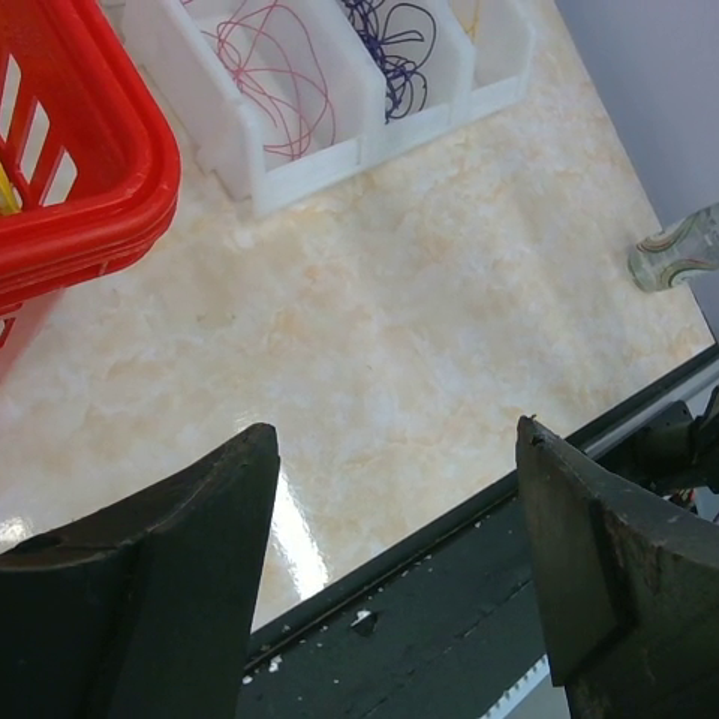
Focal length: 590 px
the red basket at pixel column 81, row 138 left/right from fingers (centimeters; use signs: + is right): -8
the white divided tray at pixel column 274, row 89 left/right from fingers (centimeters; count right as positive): -10
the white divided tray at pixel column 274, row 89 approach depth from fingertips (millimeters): 382
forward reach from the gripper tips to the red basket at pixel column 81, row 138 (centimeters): 6
